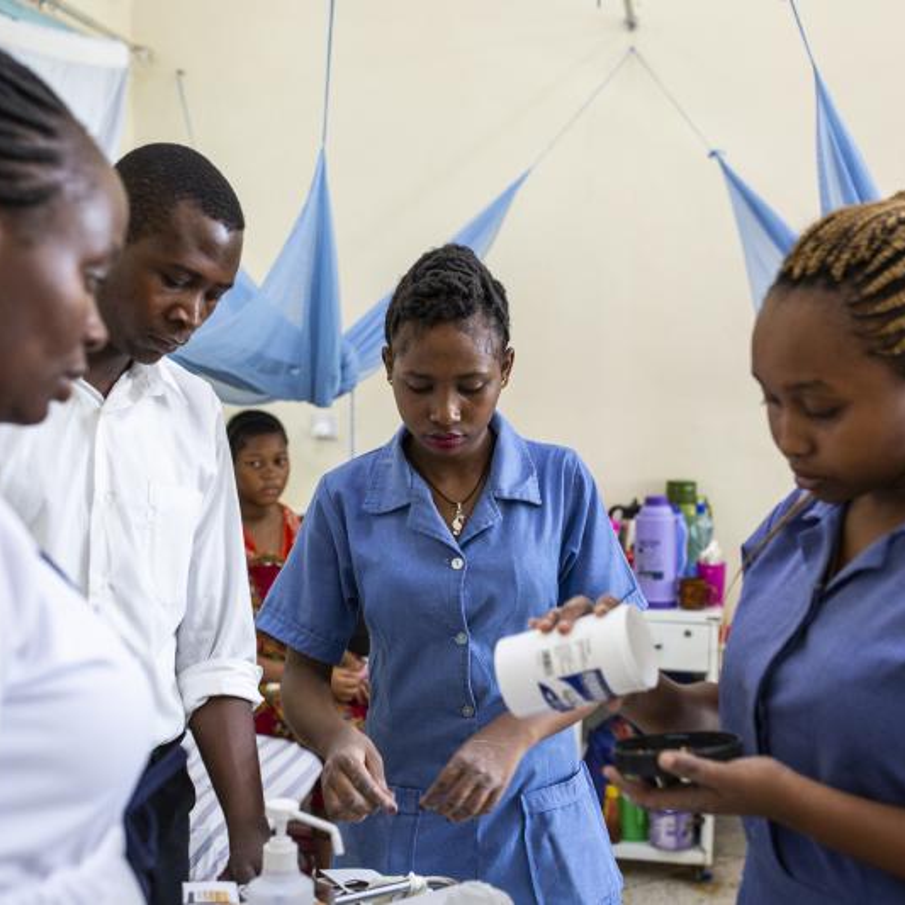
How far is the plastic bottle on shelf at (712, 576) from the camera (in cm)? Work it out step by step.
Edge pixels: (707, 545), (722, 603)
Actual span ≈ 20.1 cm
Span in pixels = √((722 − 707)² + (603 − 545)²) = 60 px
Focal length ≈ 1100 px
Distance from the camera = focal length × actual span / span in pixels = 1100 × 20.1 / 60 = 368.5 cm
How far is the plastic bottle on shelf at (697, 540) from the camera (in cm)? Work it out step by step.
Edge pixels: (697, 496), (698, 572)
Actual span ≈ 26.9 cm
Span in pixels = √((698 − 697)² + (572 − 496)²) = 76 px
Distance from the camera = focal length × actual span / span in pixels = 1100 × 26.9 / 76 = 389.3 cm
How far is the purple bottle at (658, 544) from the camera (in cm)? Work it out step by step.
Edge pixels: (658, 494), (658, 608)
Actual span ≈ 37.7 cm
Span in pixels = 608 − 494 = 114 px
Distance from the camera = focal length × actual span / span in pixels = 1100 × 37.7 / 114 = 363.8 cm
